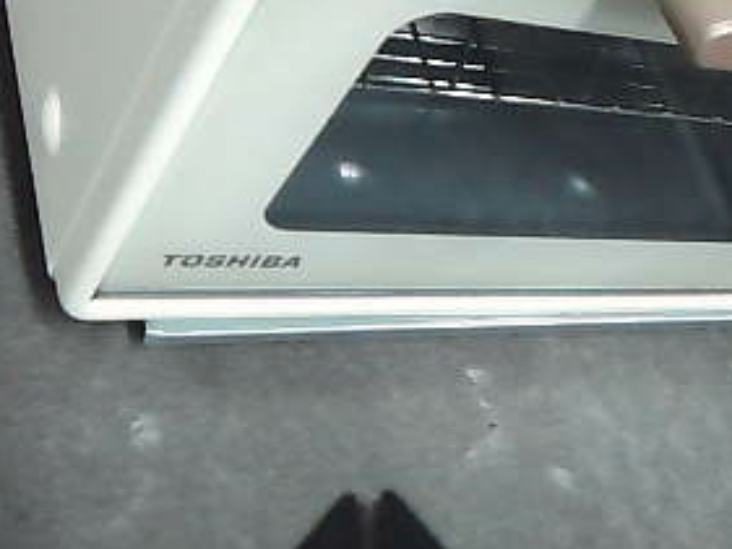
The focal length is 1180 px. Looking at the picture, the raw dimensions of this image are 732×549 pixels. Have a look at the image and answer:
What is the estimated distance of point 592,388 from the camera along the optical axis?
43.2 cm

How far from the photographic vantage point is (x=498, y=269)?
37.0 cm

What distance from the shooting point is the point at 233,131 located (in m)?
0.27

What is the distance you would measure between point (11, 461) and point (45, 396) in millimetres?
22

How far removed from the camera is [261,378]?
1.213 ft

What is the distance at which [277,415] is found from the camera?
365 millimetres

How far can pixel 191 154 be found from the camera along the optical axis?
26.9 centimetres

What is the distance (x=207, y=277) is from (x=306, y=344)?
68mm

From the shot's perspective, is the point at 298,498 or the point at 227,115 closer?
the point at 227,115

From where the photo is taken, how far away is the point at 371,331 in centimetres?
39.8

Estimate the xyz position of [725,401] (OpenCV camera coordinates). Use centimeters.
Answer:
(13.9, 4.9, 46.0)

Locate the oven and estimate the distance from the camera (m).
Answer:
[561, 9], 0.253 m

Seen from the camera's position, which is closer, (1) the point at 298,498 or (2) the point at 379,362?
(1) the point at 298,498

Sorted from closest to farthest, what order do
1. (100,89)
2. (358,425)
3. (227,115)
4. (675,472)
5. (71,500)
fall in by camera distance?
(227,115) → (100,89) → (71,500) → (358,425) → (675,472)

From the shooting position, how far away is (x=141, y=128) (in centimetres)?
26.2

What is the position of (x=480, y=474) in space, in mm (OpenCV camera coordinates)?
(37, 65, 388)

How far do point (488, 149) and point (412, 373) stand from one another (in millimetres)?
95

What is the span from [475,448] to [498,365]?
3.6 cm
